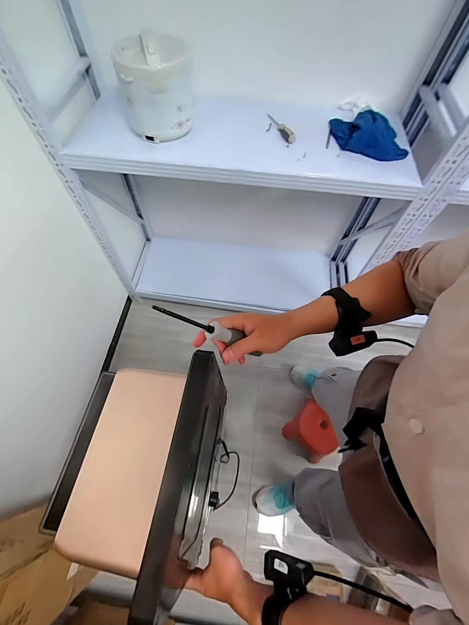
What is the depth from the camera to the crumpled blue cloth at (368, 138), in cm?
86.4
